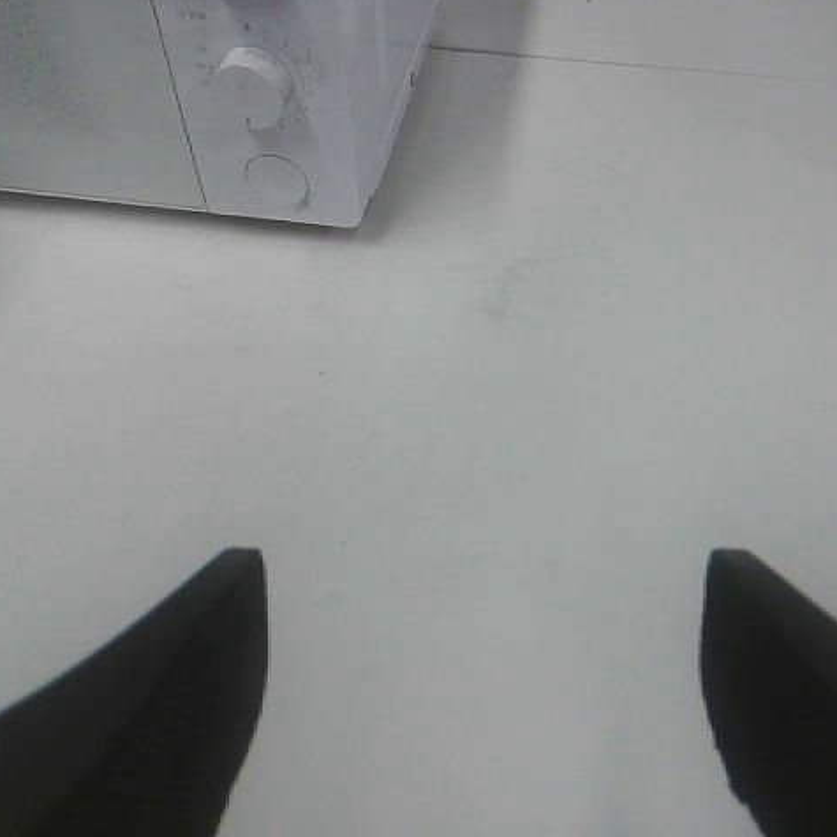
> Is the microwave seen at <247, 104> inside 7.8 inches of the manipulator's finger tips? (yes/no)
no
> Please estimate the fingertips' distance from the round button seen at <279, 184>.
Estimated at 0.427 metres.
